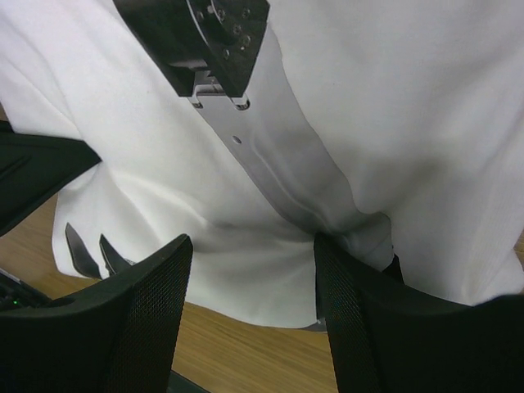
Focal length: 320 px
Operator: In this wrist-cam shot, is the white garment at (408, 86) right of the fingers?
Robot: Yes
